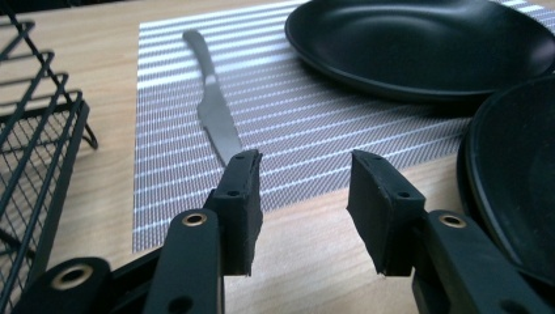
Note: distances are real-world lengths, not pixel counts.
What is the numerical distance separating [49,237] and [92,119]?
12.5 centimetres

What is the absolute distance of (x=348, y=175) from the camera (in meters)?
0.162

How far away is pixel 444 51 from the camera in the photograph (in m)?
0.246

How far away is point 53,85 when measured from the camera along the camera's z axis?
0.242 meters

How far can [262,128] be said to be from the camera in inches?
7.59

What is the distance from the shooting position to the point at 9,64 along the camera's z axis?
27.0 cm

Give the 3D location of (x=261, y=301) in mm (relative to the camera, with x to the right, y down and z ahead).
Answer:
(-7, 60, 118)

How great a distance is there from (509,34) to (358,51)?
13.1 cm

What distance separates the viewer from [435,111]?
199mm

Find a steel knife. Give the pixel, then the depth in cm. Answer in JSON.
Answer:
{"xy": [214, 111], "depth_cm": 20.5}

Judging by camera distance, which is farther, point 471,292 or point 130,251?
point 130,251

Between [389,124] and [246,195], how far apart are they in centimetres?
14.8

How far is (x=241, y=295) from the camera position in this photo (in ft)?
0.393

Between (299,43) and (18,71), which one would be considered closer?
(299,43)

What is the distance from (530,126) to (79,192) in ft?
0.824

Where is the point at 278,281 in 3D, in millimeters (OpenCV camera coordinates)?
(0, 54, 123)

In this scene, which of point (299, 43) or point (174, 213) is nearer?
point (174, 213)

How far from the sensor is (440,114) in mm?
197
